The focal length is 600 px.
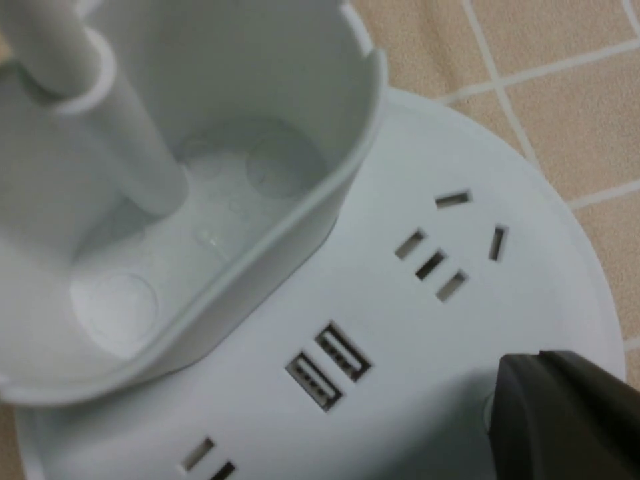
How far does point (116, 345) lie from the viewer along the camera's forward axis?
0.122m

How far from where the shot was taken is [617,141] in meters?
0.154

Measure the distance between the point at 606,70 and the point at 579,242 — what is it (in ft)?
0.185

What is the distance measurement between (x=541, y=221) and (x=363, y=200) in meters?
0.037

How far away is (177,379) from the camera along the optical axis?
0.115 m

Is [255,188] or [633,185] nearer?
[255,188]

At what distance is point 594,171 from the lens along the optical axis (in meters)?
0.153

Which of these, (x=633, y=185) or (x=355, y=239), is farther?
(x=633, y=185)

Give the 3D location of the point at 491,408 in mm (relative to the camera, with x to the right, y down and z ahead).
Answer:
(33, 32, 116)

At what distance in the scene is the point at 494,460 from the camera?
0.115 meters

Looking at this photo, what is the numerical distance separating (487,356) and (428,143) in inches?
1.77

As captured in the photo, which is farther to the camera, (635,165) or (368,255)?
(635,165)

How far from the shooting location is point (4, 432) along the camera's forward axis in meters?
0.138

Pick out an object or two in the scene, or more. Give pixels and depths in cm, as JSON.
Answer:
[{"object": "oval cup holder", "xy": [162, 220], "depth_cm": 12.7}]

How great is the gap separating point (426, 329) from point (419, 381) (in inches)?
0.40

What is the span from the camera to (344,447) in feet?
0.374

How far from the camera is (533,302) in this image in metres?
0.121

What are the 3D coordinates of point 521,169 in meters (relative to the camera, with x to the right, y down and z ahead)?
(0.042, -0.015, 0.128)
